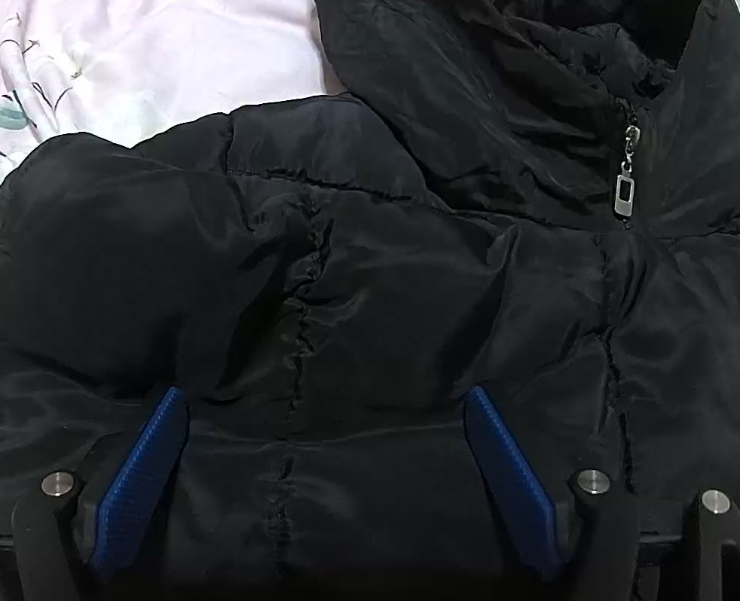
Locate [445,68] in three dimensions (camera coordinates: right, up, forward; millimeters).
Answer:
(34, 98, 178)

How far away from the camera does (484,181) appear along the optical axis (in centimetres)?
16.6

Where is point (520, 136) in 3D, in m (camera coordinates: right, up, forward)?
(0.064, 0.066, 0.177)

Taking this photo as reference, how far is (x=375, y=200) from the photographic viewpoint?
14.1cm

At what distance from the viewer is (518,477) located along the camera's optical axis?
8.1cm

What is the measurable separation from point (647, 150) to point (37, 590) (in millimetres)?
254

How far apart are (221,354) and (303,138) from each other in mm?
87

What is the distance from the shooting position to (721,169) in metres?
0.185

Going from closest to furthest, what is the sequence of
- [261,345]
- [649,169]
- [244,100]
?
[261,345]
[649,169]
[244,100]

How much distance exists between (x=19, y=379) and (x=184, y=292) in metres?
0.054

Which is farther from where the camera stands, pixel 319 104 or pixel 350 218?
pixel 319 104

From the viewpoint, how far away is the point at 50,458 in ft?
0.291

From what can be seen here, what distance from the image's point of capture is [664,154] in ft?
0.614

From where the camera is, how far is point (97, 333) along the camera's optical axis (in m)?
0.105

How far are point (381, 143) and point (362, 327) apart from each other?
0.261 feet

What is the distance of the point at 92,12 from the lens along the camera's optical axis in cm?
23.9

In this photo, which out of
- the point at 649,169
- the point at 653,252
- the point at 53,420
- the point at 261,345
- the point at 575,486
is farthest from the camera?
the point at 649,169

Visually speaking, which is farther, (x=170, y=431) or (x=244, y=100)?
(x=244, y=100)

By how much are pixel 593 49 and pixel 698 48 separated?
2.80 inches

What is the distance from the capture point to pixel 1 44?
0.195 metres

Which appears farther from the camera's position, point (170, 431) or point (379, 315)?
point (379, 315)

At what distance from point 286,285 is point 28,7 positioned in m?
0.338

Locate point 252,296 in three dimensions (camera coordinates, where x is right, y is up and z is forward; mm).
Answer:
(-31, 1, 120)
